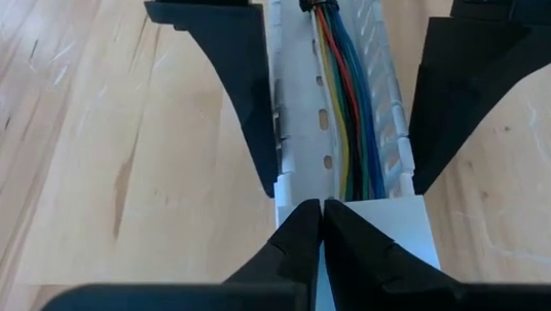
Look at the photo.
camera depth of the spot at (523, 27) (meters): 0.09
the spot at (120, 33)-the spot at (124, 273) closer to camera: spot at (124, 273)
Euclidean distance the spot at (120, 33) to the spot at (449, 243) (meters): 0.20
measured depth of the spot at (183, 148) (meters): 0.16
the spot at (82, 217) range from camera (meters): 0.15
